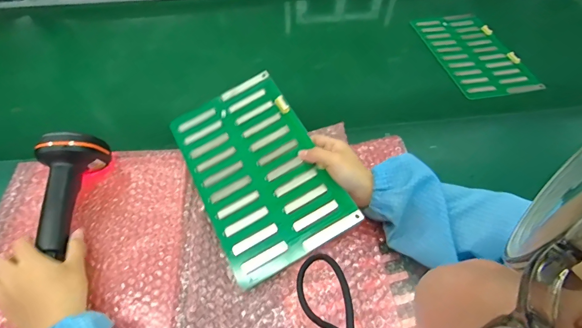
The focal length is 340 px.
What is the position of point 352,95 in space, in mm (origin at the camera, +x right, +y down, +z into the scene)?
(121, -137, 672)

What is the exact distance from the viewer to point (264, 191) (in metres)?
0.446

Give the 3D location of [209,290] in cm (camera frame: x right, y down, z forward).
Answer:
(-9.5, 14.9, 39.9)

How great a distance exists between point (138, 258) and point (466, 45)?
2.539 feet

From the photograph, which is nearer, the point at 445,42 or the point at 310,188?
the point at 310,188

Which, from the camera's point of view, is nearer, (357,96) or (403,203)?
(403,203)

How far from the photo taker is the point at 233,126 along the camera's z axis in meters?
0.496

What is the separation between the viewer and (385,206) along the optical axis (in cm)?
40.6

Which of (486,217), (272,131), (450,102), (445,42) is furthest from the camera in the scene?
(445,42)

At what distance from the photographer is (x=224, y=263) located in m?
0.421

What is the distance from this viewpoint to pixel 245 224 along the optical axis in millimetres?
431

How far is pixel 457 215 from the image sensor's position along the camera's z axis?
402mm

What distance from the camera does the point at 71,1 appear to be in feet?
2.630

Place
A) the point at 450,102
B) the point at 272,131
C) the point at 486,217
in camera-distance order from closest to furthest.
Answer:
the point at 486,217, the point at 272,131, the point at 450,102

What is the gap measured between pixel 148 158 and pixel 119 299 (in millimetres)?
207

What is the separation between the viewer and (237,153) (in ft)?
1.563

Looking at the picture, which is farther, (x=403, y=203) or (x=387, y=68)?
(x=387, y=68)

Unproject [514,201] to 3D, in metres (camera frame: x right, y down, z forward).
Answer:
(0.267, 0.044, 0.404)

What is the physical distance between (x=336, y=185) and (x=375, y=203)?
5.3 cm

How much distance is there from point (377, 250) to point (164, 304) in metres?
0.260

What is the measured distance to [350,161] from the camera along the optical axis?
0.431m

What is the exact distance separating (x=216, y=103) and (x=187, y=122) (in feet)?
0.170

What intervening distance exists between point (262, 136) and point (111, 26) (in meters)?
0.557
